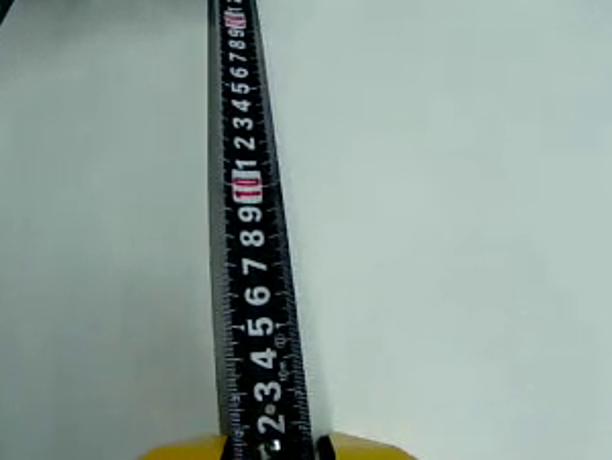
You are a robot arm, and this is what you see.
Camera distance of point 476,41? No need to be exact. Tell me briefly. Answer: Estimated at 21 centimeters.
farther from camera: point 238,45 or the blade near 245,204? Answer in a sentence. Answer: It's point 238,45.
Which is more close to camera, point 446,395 or point 90,135? Answer in a sentence. Answer: Point 446,395 is closer.
